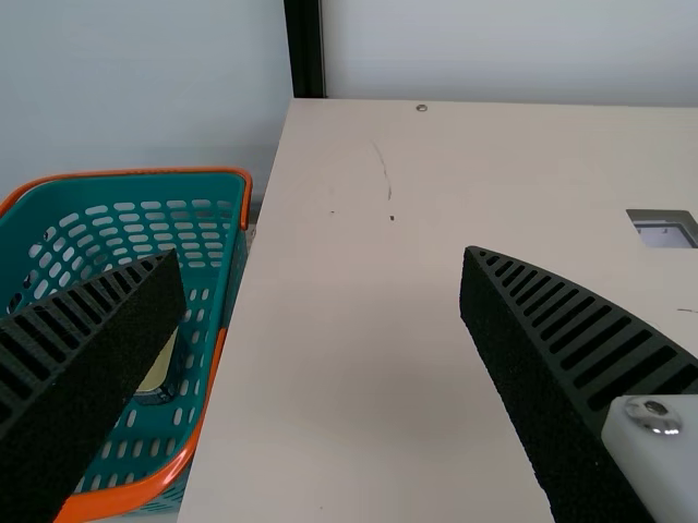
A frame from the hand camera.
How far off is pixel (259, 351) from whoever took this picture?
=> Approximately 31.8cm.
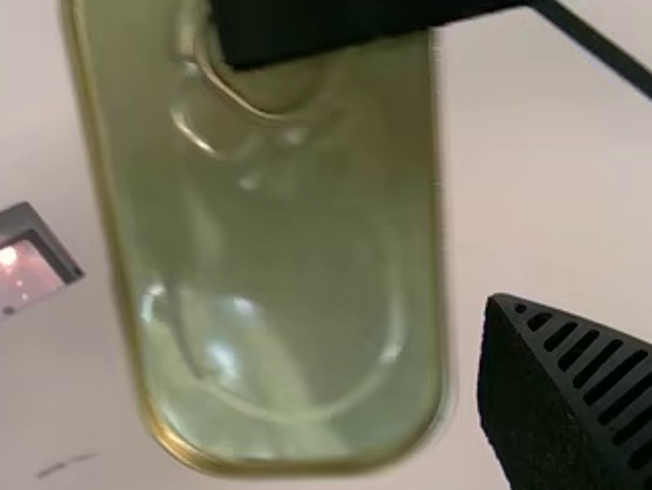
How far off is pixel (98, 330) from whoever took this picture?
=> Approximately 33.0cm.
